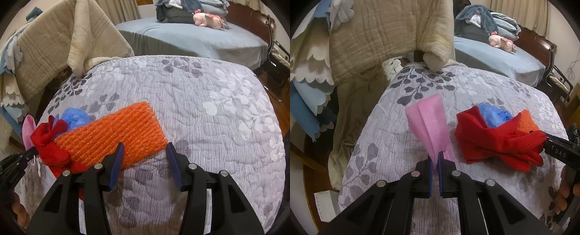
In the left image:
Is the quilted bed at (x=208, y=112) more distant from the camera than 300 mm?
No.
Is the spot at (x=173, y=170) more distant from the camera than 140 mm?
No.
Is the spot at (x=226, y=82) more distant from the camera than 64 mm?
Yes.
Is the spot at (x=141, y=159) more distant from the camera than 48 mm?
Yes.
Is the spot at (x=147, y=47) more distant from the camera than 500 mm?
Yes.
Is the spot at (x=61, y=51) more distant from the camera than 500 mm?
No.
